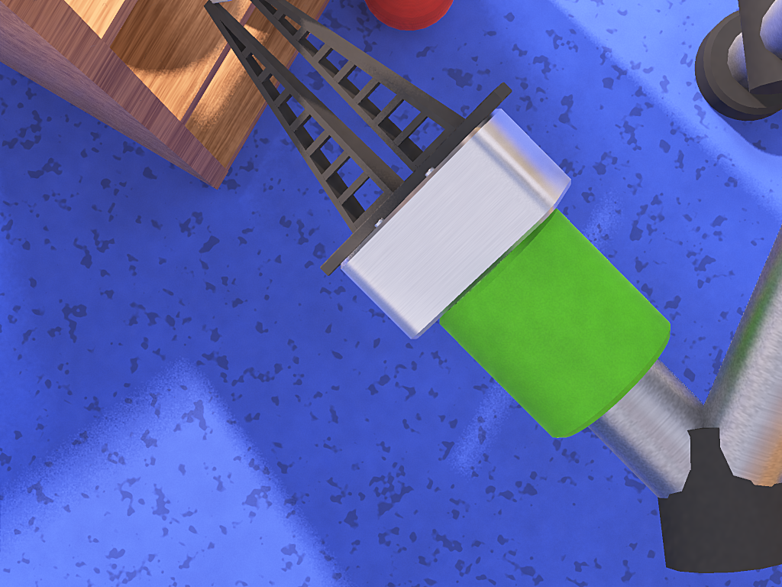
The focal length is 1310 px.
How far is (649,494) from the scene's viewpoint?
949 millimetres

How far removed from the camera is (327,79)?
0.586 m

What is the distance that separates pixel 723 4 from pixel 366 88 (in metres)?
0.473

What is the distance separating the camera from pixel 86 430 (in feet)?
3.117

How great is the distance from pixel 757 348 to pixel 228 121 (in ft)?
1.616

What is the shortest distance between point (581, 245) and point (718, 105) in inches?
16.10

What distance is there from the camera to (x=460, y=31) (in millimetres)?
961

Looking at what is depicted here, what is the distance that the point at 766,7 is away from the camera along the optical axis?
83.5cm

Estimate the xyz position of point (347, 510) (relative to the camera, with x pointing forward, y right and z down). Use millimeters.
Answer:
(948, -31, 156)

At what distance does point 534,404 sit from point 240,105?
440 mm

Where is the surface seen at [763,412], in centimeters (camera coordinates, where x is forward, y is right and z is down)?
(56.2, 15.9, 5.1)

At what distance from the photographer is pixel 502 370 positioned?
0.581m

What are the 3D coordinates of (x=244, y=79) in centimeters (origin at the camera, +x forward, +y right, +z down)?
(94.4, -10.5, -15.4)

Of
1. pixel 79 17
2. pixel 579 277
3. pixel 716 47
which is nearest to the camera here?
pixel 79 17

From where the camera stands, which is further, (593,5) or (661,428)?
(593,5)

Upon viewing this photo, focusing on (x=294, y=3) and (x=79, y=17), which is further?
(x=294, y=3)

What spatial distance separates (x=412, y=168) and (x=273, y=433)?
409 millimetres

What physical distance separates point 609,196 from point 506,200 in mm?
416

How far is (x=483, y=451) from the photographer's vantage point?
95.0cm

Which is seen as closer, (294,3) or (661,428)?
(661,428)

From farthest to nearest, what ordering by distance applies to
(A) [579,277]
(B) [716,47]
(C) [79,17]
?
1. (B) [716,47]
2. (A) [579,277]
3. (C) [79,17]

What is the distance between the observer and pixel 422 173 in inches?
22.94

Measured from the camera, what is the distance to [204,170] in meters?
0.874
